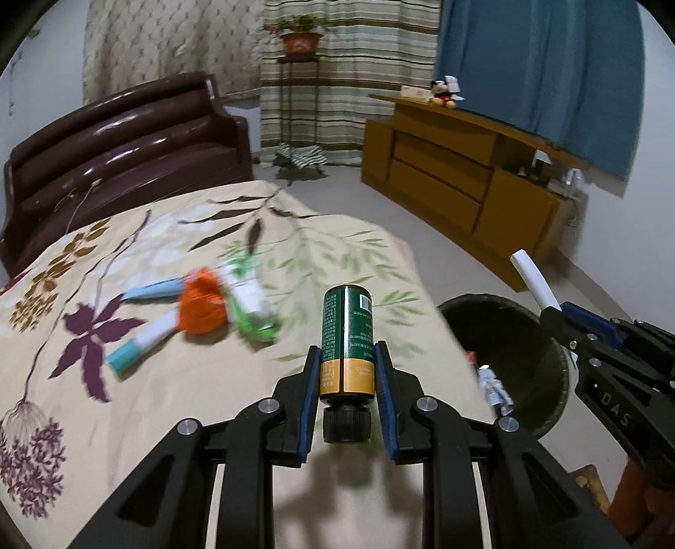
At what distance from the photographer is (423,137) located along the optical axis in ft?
4.182

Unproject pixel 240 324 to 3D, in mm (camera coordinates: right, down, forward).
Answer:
(-70, 35, 184)

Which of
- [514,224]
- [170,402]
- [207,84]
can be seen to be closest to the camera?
[170,402]

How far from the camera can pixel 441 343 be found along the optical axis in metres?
0.193

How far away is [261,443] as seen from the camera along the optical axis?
0.195 feet

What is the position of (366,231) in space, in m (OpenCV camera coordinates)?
(0.034, -0.050, 0.311)

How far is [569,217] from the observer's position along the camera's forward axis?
1029 mm

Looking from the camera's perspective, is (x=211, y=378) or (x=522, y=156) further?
(x=522, y=156)

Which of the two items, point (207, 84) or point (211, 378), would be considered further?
point (207, 84)

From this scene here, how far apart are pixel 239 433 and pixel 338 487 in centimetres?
9.7

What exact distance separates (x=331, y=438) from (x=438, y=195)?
147.8cm

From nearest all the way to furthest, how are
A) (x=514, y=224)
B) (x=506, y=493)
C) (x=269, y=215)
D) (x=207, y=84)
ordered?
(x=506, y=493) → (x=269, y=215) → (x=514, y=224) → (x=207, y=84)

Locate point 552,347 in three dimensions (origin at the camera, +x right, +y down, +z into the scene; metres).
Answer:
(0.326, 0.107, 0.305)

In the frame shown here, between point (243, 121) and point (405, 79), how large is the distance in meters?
1.247

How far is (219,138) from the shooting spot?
169.8cm

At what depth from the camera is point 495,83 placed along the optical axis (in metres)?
1.170

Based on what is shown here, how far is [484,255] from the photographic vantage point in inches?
48.81

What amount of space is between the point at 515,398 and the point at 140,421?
1.524ft

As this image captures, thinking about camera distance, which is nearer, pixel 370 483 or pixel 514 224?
pixel 370 483

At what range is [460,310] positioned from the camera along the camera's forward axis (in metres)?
0.394

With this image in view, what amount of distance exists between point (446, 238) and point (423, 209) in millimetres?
228

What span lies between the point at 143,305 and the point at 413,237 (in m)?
1.379

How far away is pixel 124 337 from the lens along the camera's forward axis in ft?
0.585
